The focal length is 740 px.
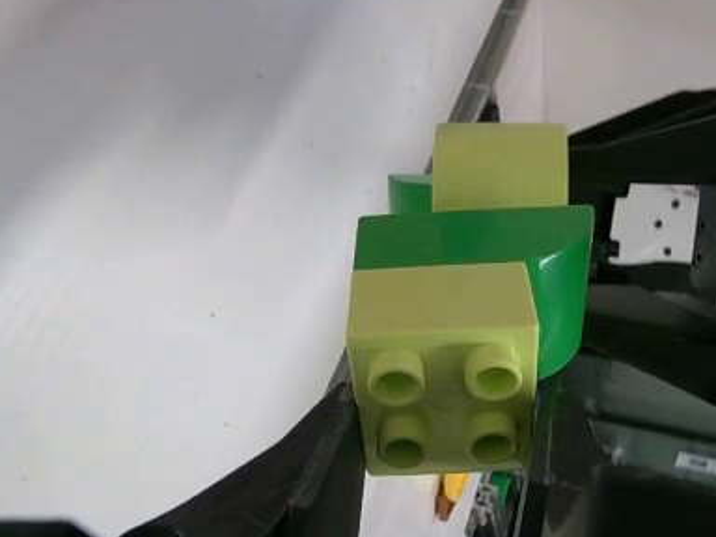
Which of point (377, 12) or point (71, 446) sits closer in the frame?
point (71, 446)

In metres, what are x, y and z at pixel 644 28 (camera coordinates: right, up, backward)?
(0.307, 0.257, -0.775)

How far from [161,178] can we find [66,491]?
0.385ft

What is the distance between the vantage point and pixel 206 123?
0.31m

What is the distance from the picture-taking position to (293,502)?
0.09 metres

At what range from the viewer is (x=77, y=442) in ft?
0.86

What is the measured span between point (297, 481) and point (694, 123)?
0.12 meters

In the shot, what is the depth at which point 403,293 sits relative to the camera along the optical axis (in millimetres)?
130

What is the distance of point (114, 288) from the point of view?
0.885 ft

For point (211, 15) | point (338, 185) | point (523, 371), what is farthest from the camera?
point (338, 185)

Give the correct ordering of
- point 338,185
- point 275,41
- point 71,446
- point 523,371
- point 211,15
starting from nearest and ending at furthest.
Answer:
point 523,371 → point 71,446 → point 211,15 → point 275,41 → point 338,185

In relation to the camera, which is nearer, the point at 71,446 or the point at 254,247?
the point at 71,446

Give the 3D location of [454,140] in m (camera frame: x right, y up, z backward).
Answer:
(0.023, 0.030, -0.176)

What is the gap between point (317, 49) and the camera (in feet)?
1.25

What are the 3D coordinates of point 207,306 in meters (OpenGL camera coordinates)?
(-0.064, -0.017, -0.325)

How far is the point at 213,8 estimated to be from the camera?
299 millimetres

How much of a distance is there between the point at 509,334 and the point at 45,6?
0.18m

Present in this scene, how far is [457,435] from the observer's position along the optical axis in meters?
0.14

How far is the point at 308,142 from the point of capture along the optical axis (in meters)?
0.39

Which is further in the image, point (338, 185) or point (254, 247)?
point (338, 185)

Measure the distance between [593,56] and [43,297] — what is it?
0.73m

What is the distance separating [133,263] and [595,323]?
0.17 metres

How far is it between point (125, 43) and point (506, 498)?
981mm
